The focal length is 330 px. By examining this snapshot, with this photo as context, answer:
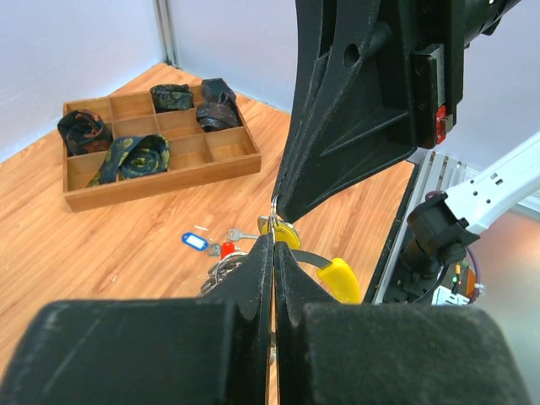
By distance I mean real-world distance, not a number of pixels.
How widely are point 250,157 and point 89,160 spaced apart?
29.2 centimetres

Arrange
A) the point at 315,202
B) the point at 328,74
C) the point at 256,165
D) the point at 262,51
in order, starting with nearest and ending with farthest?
the point at 328,74 < the point at 315,202 < the point at 256,165 < the point at 262,51

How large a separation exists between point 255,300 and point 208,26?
87.6cm

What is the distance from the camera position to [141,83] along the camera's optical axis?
2.704ft

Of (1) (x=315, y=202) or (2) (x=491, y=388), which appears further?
(1) (x=315, y=202)

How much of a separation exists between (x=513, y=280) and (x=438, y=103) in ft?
1.843

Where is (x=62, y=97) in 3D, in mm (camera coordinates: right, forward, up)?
(-454, 693, 230)

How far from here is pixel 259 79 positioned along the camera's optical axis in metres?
0.843

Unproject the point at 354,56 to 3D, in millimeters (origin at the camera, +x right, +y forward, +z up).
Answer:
(34, 139, 63)

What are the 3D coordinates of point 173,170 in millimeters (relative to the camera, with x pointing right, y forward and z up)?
(-181, 587, 62)

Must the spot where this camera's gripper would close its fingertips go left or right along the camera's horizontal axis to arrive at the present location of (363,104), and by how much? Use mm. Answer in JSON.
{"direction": "right", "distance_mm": 44}

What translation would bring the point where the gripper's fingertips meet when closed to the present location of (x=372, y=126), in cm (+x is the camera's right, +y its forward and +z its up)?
(4.8, 1.2, 5.7)

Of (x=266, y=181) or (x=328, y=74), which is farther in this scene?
(x=266, y=181)

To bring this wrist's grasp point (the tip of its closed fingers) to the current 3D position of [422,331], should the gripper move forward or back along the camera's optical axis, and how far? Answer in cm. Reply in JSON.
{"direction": "back", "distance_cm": 11.6}

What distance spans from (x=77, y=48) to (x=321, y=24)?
28.82 inches

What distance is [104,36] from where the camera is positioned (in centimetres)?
72.3

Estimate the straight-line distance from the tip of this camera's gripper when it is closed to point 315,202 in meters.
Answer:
0.035

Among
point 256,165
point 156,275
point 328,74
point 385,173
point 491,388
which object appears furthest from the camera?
point 385,173

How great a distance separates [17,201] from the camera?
1.886ft

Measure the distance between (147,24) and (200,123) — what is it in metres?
0.376

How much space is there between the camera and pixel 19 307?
1.529 ft

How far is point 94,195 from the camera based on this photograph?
1.824 feet

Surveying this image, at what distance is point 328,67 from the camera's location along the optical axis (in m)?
0.146

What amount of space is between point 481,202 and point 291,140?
36.9cm

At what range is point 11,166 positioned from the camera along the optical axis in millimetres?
621

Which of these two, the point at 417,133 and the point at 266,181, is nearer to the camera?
the point at 417,133

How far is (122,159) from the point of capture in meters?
0.565
